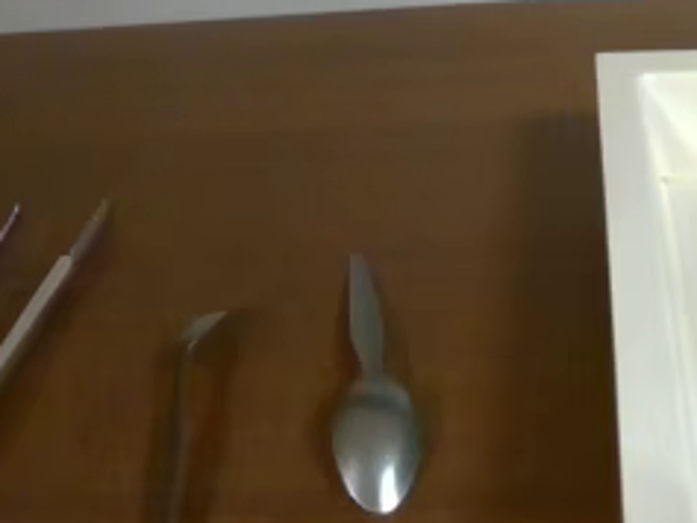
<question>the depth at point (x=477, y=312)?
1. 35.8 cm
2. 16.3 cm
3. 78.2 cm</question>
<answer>1</answer>
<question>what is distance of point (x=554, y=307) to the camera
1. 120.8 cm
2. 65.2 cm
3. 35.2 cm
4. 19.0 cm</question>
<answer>3</answer>
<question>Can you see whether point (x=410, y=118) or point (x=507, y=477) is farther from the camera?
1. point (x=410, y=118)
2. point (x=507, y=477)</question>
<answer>1</answer>
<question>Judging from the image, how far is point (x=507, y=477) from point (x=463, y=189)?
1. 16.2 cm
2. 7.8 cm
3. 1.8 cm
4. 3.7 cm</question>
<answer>1</answer>
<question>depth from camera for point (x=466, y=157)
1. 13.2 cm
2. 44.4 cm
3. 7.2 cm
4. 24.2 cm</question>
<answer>2</answer>
